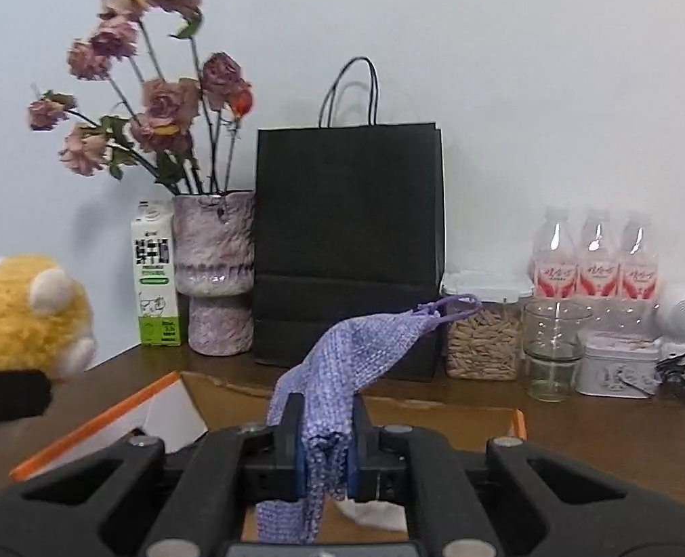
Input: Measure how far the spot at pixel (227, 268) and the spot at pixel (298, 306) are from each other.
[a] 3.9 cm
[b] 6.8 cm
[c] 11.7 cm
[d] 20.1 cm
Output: c
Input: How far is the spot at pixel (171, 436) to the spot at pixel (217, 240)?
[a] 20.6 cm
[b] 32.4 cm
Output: b
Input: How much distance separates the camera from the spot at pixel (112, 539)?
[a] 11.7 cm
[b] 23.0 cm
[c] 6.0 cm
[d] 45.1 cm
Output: c
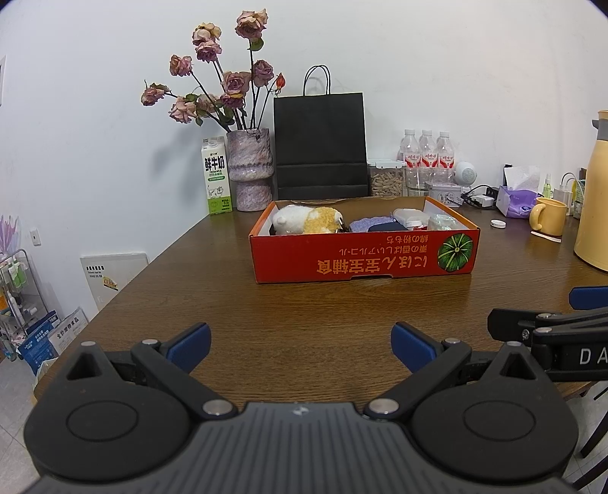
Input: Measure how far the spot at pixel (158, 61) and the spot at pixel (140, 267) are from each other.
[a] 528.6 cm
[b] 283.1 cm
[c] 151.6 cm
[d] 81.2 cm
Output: d
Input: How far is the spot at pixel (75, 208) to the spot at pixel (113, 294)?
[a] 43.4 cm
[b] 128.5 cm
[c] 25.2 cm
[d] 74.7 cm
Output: a
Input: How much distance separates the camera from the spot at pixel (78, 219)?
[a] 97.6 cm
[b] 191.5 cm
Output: a
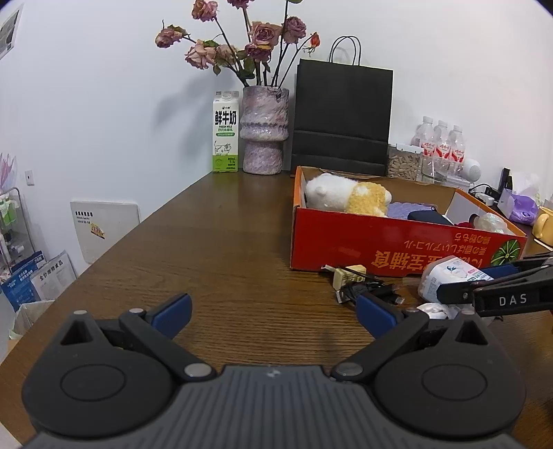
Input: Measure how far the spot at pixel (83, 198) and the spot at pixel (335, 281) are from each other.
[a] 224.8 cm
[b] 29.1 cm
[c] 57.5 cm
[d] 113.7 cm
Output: d
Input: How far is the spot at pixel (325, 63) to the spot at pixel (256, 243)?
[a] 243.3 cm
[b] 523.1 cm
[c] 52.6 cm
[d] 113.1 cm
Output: c
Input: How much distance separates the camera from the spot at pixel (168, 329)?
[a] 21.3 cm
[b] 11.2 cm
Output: b
